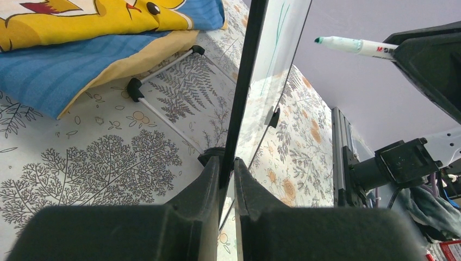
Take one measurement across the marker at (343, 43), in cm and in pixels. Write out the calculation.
Real size ≈ 5.2 cm
Endpoints: (316, 38), (391, 52)
Apparent size = sqrt((391 - 316)^2 + (52 - 38)^2) = 76 px
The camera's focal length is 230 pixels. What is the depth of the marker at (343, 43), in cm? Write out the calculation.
Depth = focal length * real size / apparent size = 230 * 5.2 / 76 = 15.7 cm
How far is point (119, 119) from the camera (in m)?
0.21
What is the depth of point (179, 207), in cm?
7.3
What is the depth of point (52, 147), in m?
0.16
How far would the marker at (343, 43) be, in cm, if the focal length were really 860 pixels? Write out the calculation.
Depth = focal length * real size / apparent size = 860 * 5.2 / 76 = 58.8 cm
